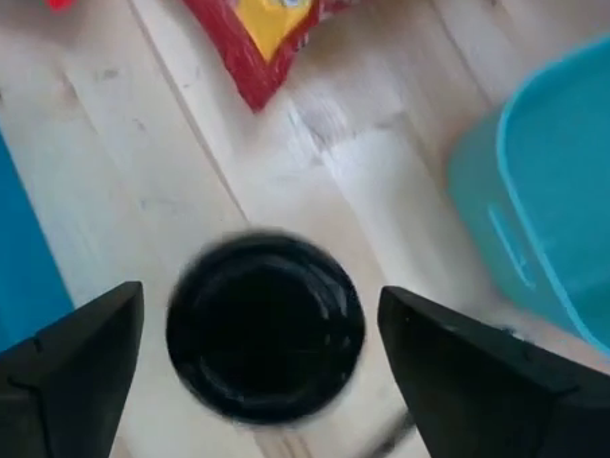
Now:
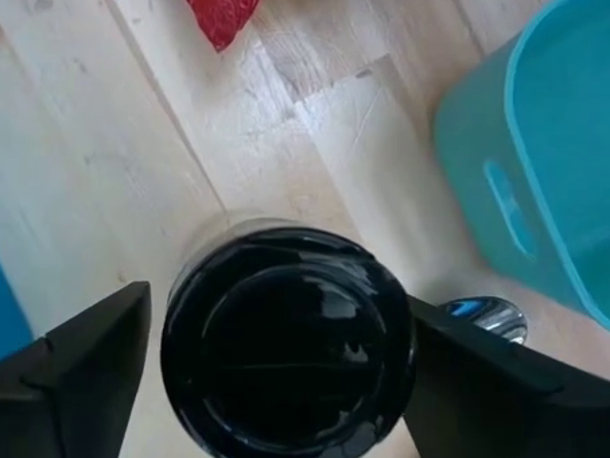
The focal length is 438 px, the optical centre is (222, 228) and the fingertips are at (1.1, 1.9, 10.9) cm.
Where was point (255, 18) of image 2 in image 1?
[285, 84]
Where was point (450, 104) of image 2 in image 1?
[459, 151]
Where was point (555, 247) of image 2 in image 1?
[550, 282]
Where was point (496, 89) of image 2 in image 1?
[491, 144]
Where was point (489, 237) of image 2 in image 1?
[499, 271]
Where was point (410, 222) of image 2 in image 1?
[428, 256]
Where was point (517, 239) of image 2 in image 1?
[523, 275]
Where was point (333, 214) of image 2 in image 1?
[357, 251]
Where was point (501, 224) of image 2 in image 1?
[508, 261]
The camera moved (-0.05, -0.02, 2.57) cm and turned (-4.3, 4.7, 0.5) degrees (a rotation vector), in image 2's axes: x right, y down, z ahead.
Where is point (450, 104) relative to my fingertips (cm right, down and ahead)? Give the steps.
In image 1: (459, 151)
Lens distortion: small
With the camera's turn undone = (459, 151) rotated by (4.3, -4.7, -0.5) degrees = (417, 118)
Disparity in x = 417 - 450 = -33 px
Pixels from centre = 417 - 222 = 195 px
Depth = (focal length · move right - pixels from centre · move ahead) / disparity = (438 · (-0.05) - 195 · 2.57) / (-33) = (-21.9 - 501.15) / (-33) = -523.05 / (-33) = 15.8 cm
Right of the camera = (x - centre x) · depth / focal length = (450 - 222) · 15.8 / 438 = 8.2 cm
Down from the camera = (y - centre y) · depth / focal length = (104 - 228) · 15.8 / 438 = -4.5 cm
From the fingertips = (right, down, depth) - fingertips = (8.2, -4.5, 15.8) - (1.1, 1.9, 10.9) = (7.1, -6.4, 4.9) cm
Would the fingertips close on that exact spot? no
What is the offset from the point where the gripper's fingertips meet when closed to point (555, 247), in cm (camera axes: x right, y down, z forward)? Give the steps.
In image 1: (550, 282)
Lens distortion: small
With the camera's turn undone = (550, 282) rotated by (4.3, -4.7, -0.5) degrees = (496, 244)
Disparity in x = 496 - 555 = -59 px
Pixels from centre = 496 - 222 = 274 px
Depth = (focal length · move right - pixels from centre · move ahead) / disparity = (438 · (-0.05) - 274 · 2.57) / (-59) = (-21.9 - 704.18) / (-59) = -726.08 / (-59) = 12.3 cm
Right of the camera ≈ 9.5 cm
Down from the camera ≈ 0.5 cm
From the fingertips = (right, down, depth) - fingertips = (9.5, 0.5, 12.3) - (1.1, 1.9, 10.9) = (8.4, -1.4, 1.4) cm
Would the fingertips close on that exact spot? no
